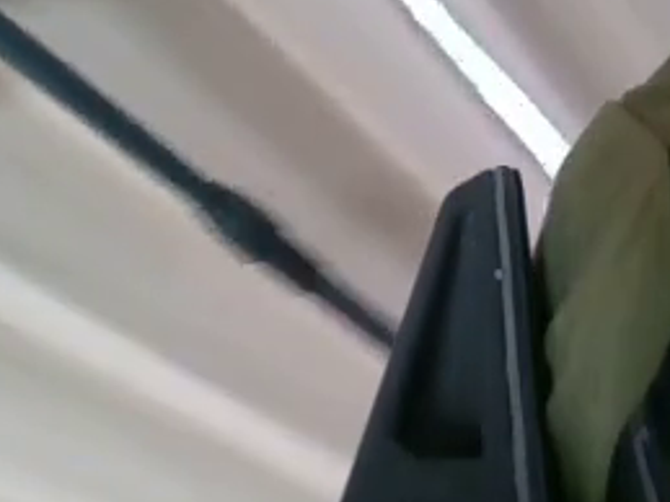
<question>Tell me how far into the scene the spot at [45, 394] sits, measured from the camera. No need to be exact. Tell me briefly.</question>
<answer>Around 84 centimetres.</answer>
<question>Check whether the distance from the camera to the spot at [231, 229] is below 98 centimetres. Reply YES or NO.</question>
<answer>YES</answer>
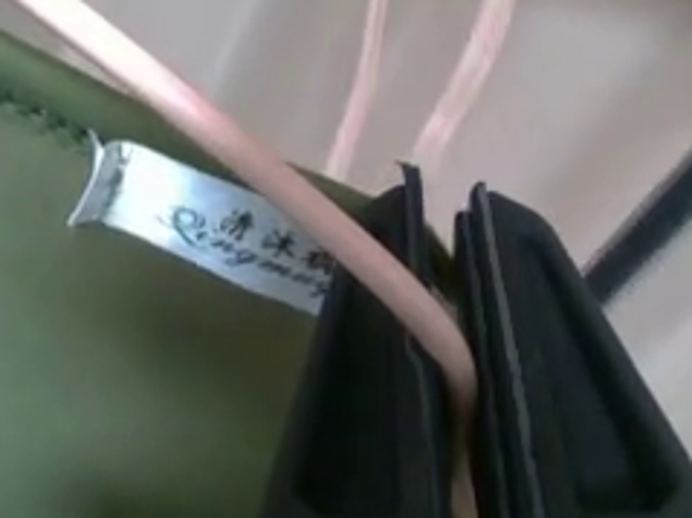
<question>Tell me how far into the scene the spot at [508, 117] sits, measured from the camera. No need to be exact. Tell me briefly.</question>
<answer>Around 58 centimetres.</answer>
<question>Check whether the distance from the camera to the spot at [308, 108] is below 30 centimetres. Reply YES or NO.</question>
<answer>NO</answer>
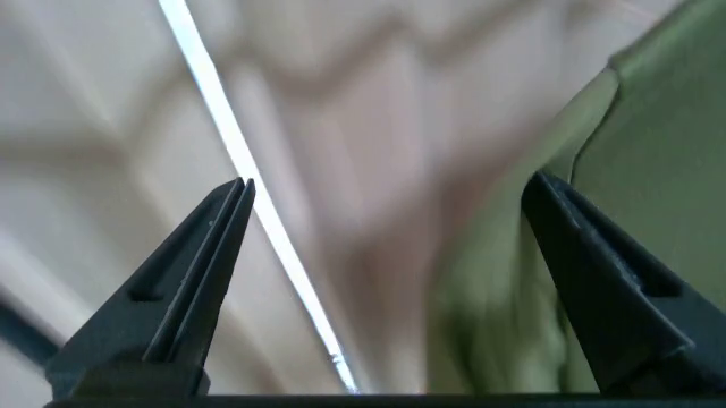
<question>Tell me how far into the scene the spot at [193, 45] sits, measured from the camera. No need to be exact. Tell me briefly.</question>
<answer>Around 29 centimetres.</answer>
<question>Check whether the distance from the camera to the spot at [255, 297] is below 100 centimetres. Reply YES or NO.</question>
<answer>YES</answer>
